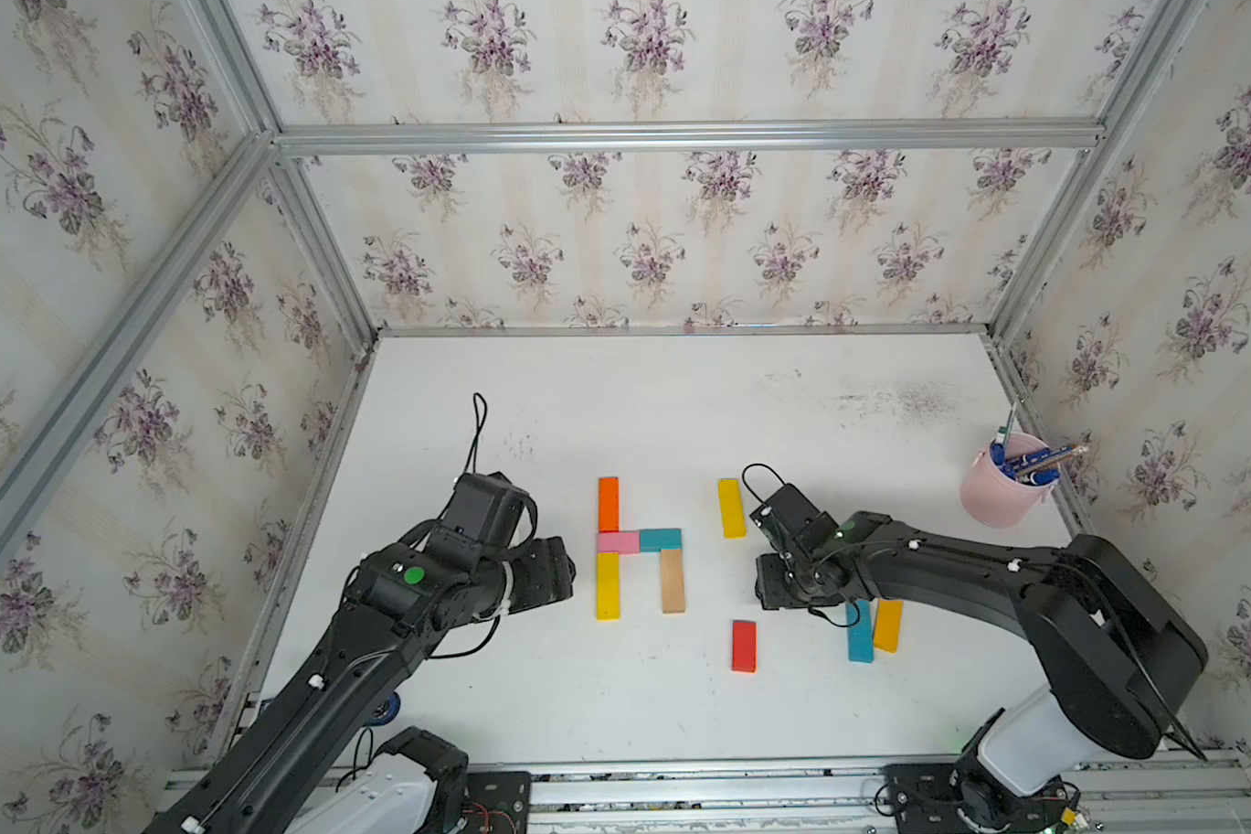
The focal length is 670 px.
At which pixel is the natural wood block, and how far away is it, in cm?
(673, 569), 92.5 cm
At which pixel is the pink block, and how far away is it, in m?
(607, 539), 0.968 m
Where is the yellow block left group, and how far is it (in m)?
(609, 565), 0.933 m
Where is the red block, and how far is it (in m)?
(743, 633), 0.869 m
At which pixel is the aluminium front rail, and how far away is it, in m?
(1133, 798), 0.772 m
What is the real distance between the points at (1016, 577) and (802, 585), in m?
0.28
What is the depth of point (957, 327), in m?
1.28
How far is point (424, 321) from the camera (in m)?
1.25
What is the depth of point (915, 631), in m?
0.87
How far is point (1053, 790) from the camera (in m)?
0.76
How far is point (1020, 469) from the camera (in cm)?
94.0
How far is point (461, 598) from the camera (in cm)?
53.6
